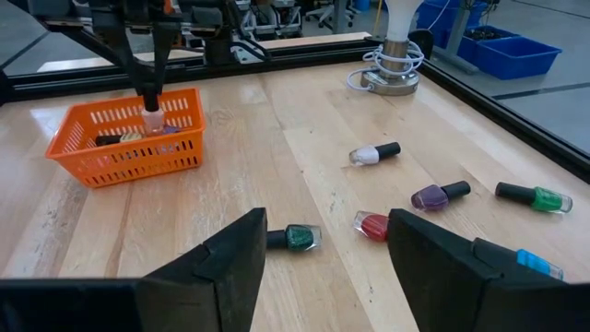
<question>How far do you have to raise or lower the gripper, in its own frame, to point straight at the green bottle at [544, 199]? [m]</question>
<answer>Move the gripper 0.076 metres down.</answer>
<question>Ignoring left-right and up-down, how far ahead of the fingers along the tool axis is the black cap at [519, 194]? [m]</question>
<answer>0.174 metres more.</answer>
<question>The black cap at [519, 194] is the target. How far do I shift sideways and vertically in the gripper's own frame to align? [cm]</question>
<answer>It's 21.4 centimetres right and 7.5 centimetres down.</answer>
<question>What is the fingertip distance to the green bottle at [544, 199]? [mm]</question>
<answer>294 millimetres away.</answer>
